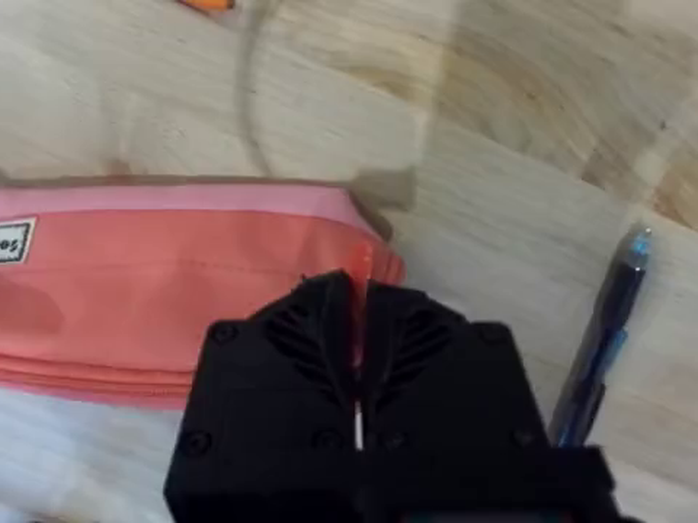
[request] Can you see whether pixel (x=310, y=233) or pixel (x=144, y=488) is farther from the camera? Tell me briefly.
[reply] Looks like pixel (x=144, y=488).
[request] Estimate depth: pixel (x=594, y=167). Use inches. Tell me briefly.
[reply] Depth: 9 inches.
[request] Work out how far pixel (x=47, y=176) is from the camera's viewpoint. Use inches. Tell me briefly.
[reply] Roughly 10 inches from the viewpoint.
[request] Tell me how far it is between pixel (x=53, y=73) and pixel (x=144, y=488). Use inches. Answer in a sentence.
[reply] My estimate is 11 inches.
[request] I'd like the distance from the camera to pixel (x=436, y=48). Use inches. Tell me briefly.
[reply] 8 inches from the camera.
